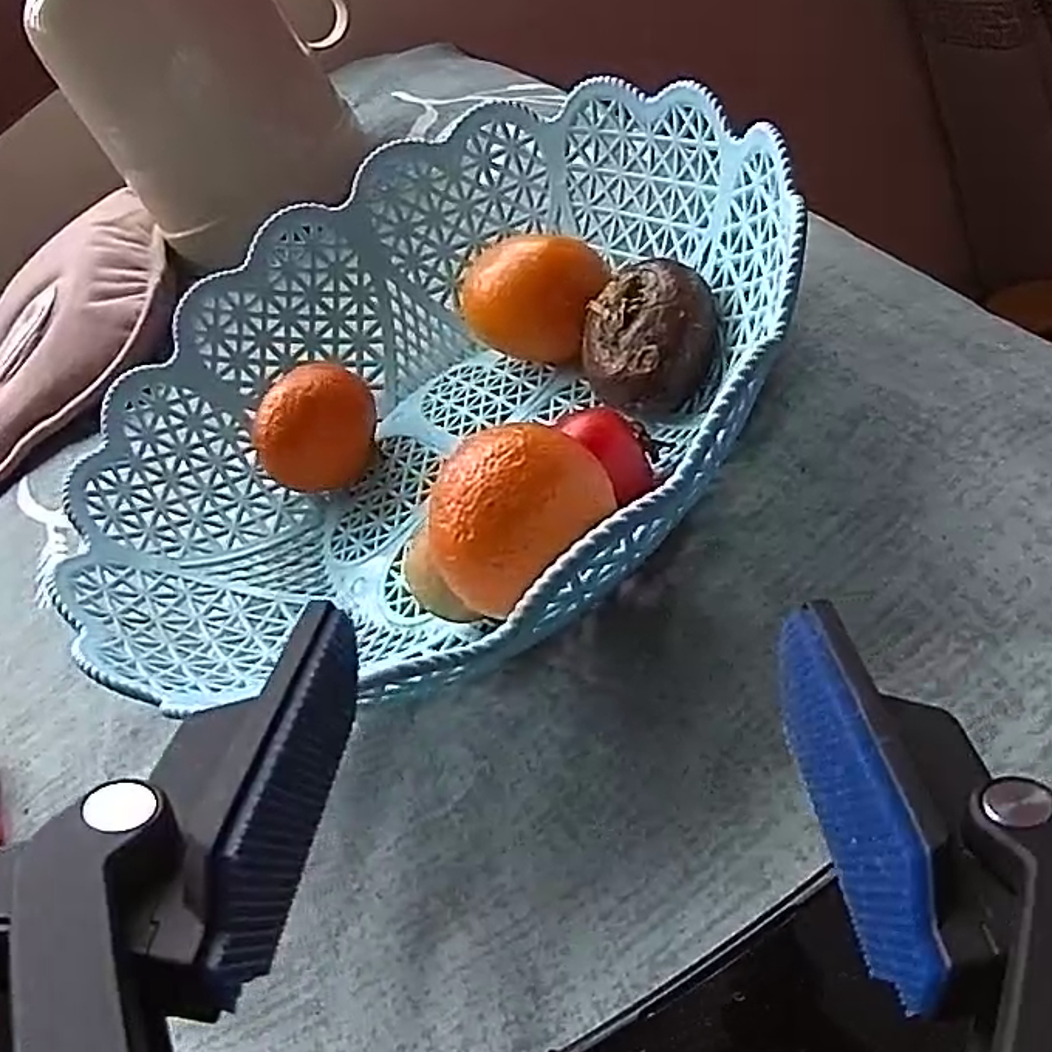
Q: answer left or right: which way must the light blue lattice basket at (197, 568) move to be horizontally centred in the image?
A: right
Q: For a robot that picked up the dark fruit at (652, 324), which way would it carry it to reach the light blue lattice basket at (197, 568), left or right in the frame?
A: left
Q: In terms of width, is the dark fruit at (652, 324) smaller than 0.02 meters?
A: no
Q: quick one: in the image, would the dark fruit at (652, 324) go down or up to get to the light blue lattice basket at (197, 568)?
A: down
